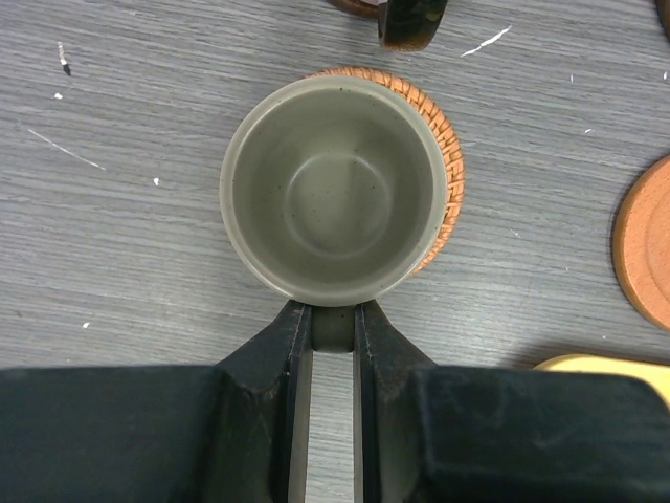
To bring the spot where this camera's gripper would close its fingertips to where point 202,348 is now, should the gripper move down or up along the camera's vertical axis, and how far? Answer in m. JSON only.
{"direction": "down", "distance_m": 0.026}

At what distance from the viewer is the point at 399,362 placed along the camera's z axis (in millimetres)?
83

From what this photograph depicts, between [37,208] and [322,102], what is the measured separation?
14.6 cm

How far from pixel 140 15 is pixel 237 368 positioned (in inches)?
6.77

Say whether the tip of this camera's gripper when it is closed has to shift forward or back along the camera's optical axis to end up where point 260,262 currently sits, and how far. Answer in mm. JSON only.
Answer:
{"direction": "back", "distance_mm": 31}

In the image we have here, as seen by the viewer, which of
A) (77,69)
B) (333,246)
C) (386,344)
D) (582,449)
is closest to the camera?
(582,449)

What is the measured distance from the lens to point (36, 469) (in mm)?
30

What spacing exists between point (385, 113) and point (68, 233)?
152 mm

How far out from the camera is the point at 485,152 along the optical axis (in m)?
0.184

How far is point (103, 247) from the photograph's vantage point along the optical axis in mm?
183

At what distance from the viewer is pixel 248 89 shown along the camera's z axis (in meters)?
0.179

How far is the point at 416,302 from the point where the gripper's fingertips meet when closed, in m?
0.055

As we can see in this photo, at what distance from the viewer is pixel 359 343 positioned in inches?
3.85

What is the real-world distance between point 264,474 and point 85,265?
6.34 inches

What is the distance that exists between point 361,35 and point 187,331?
153 mm

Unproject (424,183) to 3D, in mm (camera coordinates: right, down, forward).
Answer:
(25, -20, 117)

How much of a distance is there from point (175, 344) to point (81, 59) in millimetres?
132

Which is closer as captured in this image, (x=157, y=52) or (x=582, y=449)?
(x=582, y=449)

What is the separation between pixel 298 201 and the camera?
0.453ft

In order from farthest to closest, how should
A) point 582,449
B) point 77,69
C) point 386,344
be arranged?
point 77,69 > point 386,344 > point 582,449

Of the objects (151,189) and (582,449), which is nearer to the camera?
(582,449)

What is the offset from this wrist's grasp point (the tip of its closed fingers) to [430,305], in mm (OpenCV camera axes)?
(46, 7, 39)

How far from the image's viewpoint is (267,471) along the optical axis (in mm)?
62

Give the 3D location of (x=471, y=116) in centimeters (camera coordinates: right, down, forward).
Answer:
(6.1, -6.1, 18.3)

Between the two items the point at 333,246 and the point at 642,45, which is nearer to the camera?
the point at 333,246

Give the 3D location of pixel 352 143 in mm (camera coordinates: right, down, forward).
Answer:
(5, -35, 131)

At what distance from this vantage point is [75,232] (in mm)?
182
